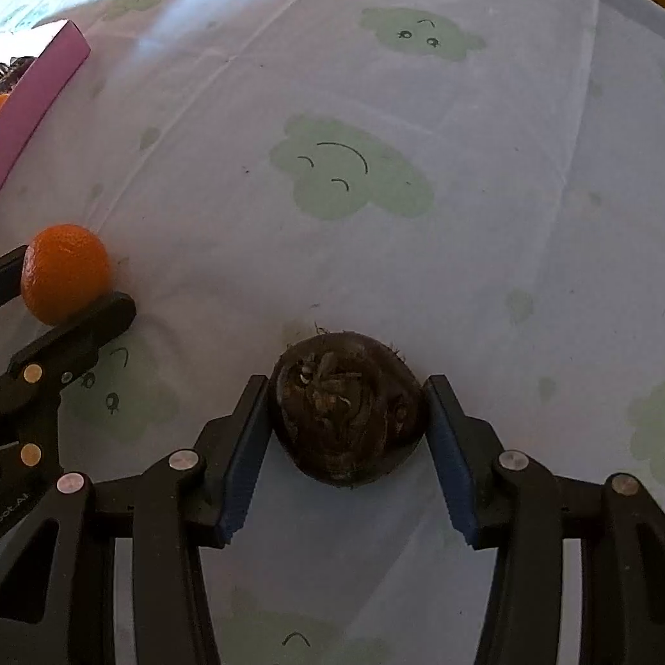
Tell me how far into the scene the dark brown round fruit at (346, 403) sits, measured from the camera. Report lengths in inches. About 3.8 inches.
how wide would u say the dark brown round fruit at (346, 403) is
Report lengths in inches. I'd estimate 1.6 inches.
